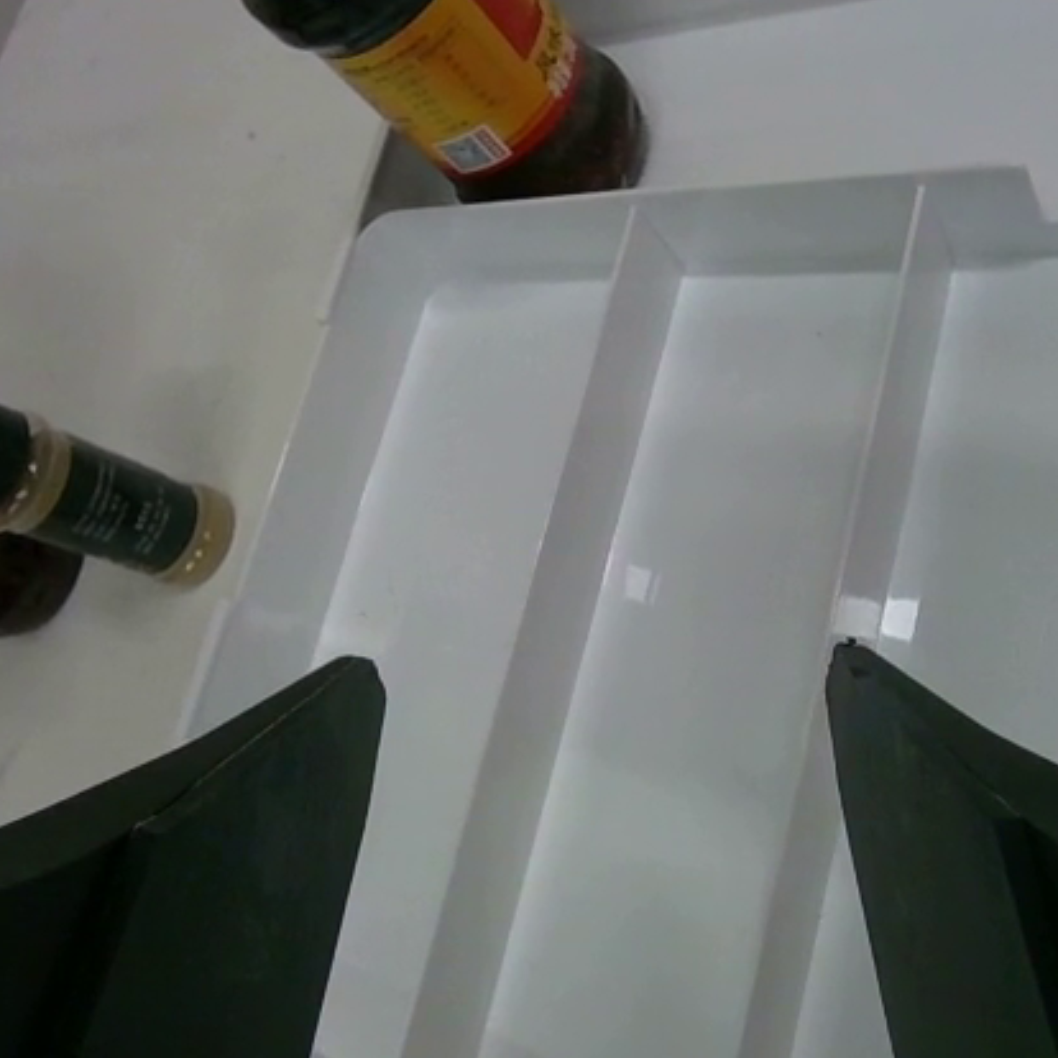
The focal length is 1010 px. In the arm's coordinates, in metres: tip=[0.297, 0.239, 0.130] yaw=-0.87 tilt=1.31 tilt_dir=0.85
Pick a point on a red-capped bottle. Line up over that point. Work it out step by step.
Red-capped bottle: pixel (422, 11)
Going straight down, the gripper lands at: (798, 761)
Gap right in the picture ≈ -0.059 m
Gap up in the picture ≈ 0.182 m
Picture right, in the arm's axes = (cos(yaw), sin(yaw)) = (cos(-0.87), sin(-0.87)) = (0.645, -0.764)
Picture up, in the arm's axes = (-sin(yaw), cos(yaw)) = (0.764, 0.645)
Move = gap right * picture right + gap up * picture up = -0.059 * (0.645, -0.764) + 0.182 * (0.764, 0.645) = (0.101, 0.162) m
New position = tip + move = (0.297, 0.239) + (0.101, 0.162) = (0.398, 0.401) m
Length of the move = sqrt(0.101^2 + 0.162^2) = 0.191 m
Lined up to begin with (within 0.02 m)? 0.191 >= 0.02, so no
